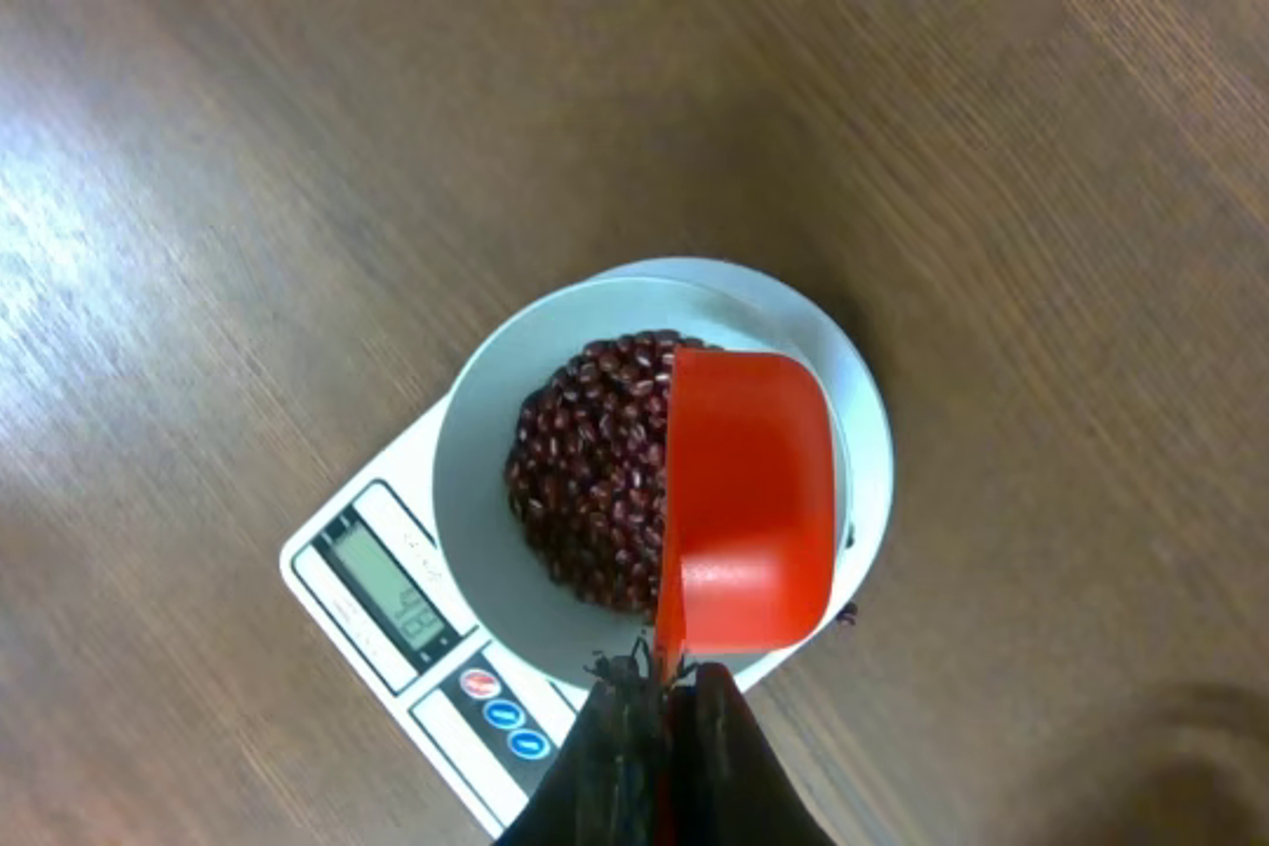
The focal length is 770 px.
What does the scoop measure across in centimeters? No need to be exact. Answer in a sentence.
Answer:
The scoop has a width of 3 centimetres.
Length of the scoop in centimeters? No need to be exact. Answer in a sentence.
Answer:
A ruler laid along the scoop would read about 5 centimetres.
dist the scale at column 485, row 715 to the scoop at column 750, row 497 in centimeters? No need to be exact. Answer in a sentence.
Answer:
From the scale at column 485, row 715 to the scoop at column 750, row 497 it is 21 centimetres.
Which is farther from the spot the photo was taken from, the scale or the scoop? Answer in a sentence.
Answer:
In terms of distance to the camera, between the scale and the scoop the larger belongs to the scale.
